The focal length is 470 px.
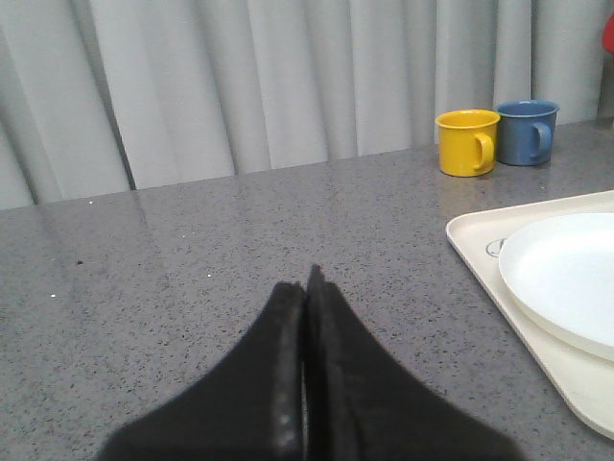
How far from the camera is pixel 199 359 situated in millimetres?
355

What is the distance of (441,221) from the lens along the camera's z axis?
501 mm

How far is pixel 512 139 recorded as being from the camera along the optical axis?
1.959 ft

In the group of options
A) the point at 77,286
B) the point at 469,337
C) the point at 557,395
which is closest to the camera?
the point at 557,395

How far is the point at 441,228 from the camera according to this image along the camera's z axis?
489 millimetres

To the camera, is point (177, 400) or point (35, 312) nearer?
point (177, 400)

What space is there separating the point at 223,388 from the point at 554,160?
2.093ft

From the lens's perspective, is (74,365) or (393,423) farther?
(74,365)

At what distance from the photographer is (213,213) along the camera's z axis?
1.953ft

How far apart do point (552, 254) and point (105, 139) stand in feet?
1.924

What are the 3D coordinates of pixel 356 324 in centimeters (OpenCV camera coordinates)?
(1.0, 2.3, 9.4)

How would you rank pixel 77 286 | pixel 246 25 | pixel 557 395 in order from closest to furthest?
pixel 557 395, pixel 77 286, pixel 246 25

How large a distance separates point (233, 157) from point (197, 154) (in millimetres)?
55

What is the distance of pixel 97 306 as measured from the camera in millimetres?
439

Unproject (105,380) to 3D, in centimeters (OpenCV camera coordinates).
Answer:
(-14.9, 12.6, 34.8)

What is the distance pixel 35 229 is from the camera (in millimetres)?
624

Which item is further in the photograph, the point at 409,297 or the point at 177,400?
the point at 409,297

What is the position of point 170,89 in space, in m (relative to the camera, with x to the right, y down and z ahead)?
(-0.190, -0.165, 0.653)

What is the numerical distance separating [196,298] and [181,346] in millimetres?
64

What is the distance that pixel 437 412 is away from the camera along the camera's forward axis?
6.4 cm

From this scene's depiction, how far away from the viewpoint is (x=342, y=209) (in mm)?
560

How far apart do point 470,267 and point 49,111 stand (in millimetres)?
583

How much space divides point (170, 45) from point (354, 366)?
0.634 metres
